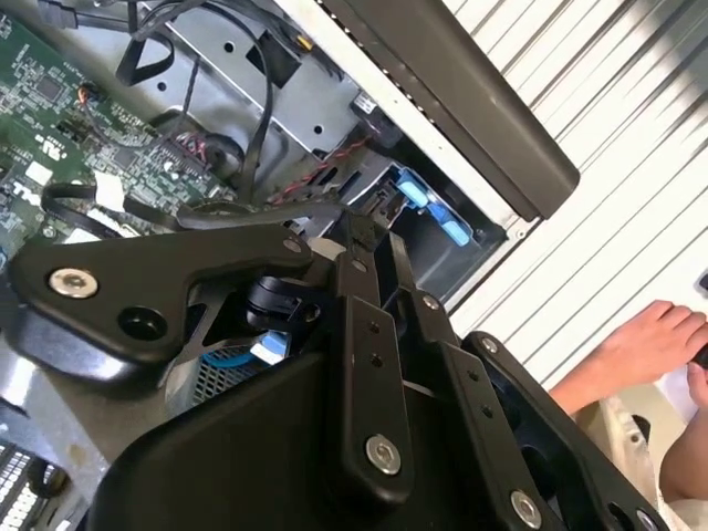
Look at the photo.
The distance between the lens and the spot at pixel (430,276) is 10 inches.
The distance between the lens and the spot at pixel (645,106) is 15 inches.
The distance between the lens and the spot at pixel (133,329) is 3 inches.
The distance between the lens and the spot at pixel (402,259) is 6 inches.
